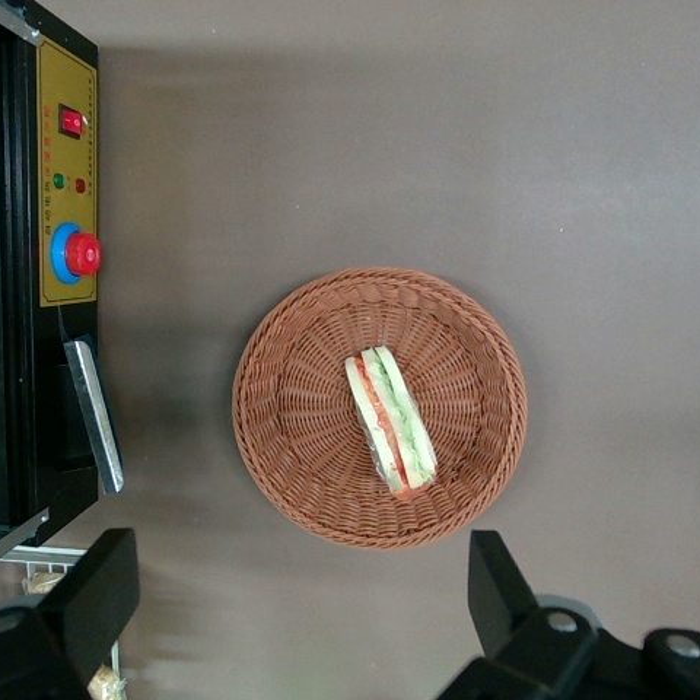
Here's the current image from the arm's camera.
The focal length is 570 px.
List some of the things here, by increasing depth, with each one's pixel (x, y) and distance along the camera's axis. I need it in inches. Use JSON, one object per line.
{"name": "wrapped sandwich", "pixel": [401, 448], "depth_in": 21.1}
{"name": "round brown wicker basket", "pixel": [301, 439], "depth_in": 24.5}

